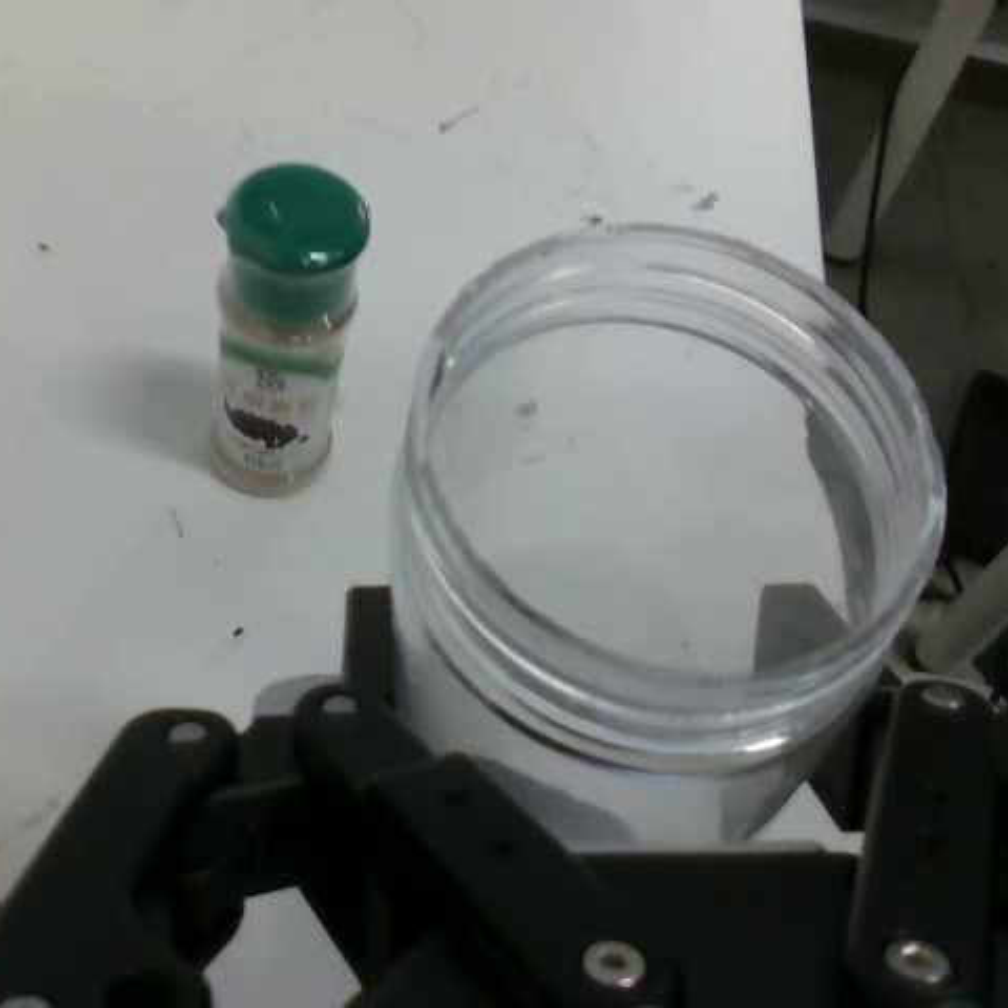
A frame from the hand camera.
**Question:** Where should a text box go to avoid covering the green-capped spice bottle at pixel <297, 221>, right or left?
**Answer:** Right

**Question:** Suppose I mirror this picture across its horizontal axis. Would the green-capped spice bottle at pixel <297, 221> then appear on the right or left?
**Answer:** Left

